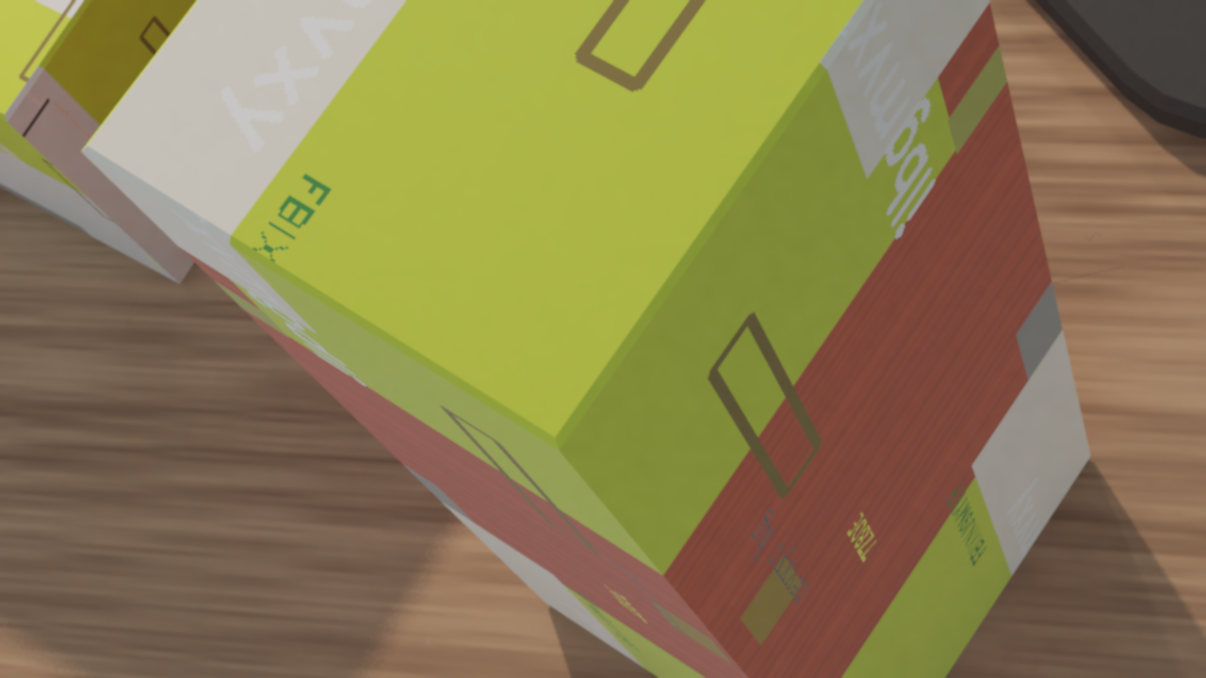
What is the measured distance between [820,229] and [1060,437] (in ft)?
0.454

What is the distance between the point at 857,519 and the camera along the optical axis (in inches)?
12.53

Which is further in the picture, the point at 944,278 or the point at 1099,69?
the point at 1099,69

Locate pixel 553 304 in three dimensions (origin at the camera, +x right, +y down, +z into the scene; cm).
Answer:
(-0.5, -0.3, 23.6)

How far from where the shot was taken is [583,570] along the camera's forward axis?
324 mm

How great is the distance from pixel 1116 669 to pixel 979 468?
0.060m

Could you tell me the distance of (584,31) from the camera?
247mm

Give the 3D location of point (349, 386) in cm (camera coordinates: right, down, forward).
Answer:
(-3.2, 0.6, 30.2)

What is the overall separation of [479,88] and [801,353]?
0.167 feet

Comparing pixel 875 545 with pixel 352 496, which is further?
pixel 352 496

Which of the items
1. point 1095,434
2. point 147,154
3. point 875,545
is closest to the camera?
point 147,154

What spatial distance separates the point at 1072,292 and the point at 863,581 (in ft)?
0.346

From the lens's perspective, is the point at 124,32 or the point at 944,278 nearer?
the point at 944,278

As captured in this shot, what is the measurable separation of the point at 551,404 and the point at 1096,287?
0.208 metres

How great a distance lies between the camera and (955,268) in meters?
0.301

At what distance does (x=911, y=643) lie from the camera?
37.1cm

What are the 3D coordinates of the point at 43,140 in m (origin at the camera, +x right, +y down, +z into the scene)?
(-0.097, -0.035, 0.414)

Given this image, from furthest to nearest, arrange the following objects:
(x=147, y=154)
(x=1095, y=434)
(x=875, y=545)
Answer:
(x=1095, y=434), (x=875, y=545), (x=147, y=154)

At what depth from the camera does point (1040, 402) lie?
1.194ft

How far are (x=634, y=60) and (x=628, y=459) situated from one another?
0.041 m

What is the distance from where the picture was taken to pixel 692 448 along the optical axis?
0.849ft

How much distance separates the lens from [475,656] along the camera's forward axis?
1.386ft

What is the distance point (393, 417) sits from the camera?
0.992 ft
